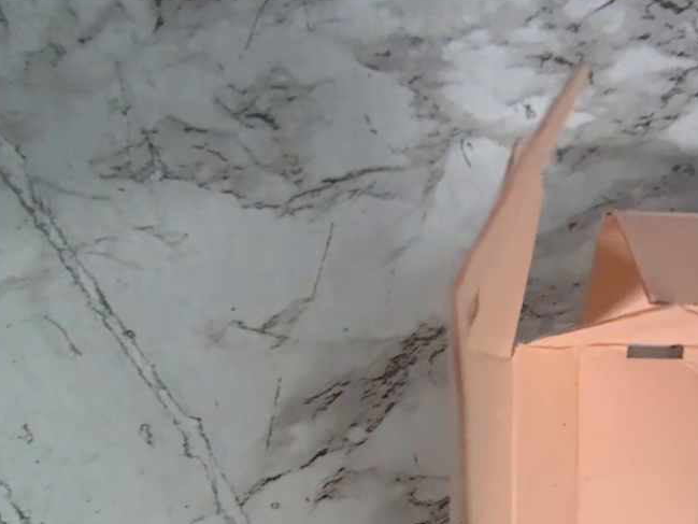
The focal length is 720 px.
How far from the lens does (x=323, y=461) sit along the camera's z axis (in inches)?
8.78

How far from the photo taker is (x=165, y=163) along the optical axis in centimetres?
23.6

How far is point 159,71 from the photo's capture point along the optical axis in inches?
9.45

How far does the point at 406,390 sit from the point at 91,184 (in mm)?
110

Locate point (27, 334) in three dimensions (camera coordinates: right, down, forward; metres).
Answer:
(-0.093, 0.022, 0.227)

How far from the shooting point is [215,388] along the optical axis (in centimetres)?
22.6

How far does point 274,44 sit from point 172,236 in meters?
0.064

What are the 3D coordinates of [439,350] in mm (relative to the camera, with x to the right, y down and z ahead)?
(30, 28, 229)

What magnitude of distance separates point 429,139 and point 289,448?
102mm

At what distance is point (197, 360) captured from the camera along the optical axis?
0.745 ft

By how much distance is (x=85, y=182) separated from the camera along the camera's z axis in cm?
23.4

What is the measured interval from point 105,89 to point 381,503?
14.3cm

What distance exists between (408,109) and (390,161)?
1.7cm

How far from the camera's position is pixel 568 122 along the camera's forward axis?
0.241m

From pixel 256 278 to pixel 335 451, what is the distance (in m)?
0.056

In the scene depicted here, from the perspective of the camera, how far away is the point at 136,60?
24.0 cm

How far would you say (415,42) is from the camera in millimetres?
244

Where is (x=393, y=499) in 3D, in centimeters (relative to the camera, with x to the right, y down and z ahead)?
(1.5, 7.2, 22.2)
